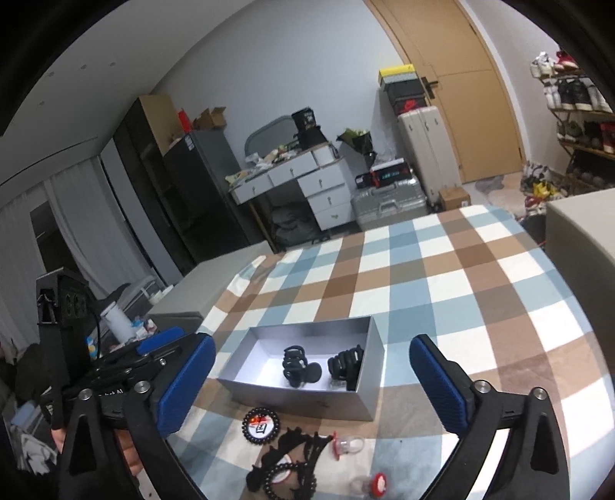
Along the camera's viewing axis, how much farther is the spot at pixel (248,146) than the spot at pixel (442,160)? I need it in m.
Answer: ~0.7 m
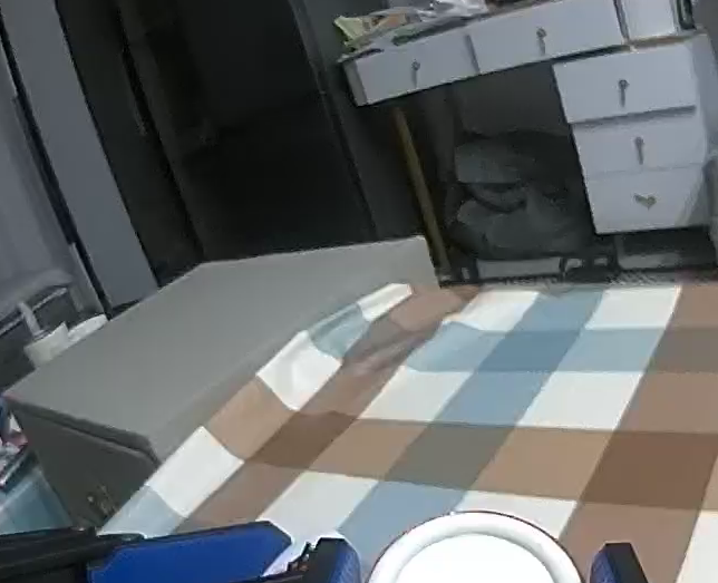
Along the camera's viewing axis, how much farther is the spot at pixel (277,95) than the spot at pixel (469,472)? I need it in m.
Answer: ~1.7 m
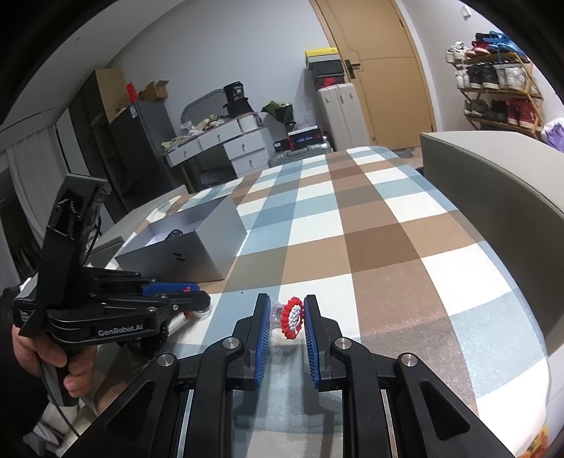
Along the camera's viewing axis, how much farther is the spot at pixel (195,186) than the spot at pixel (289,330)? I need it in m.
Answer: ~2.0 m
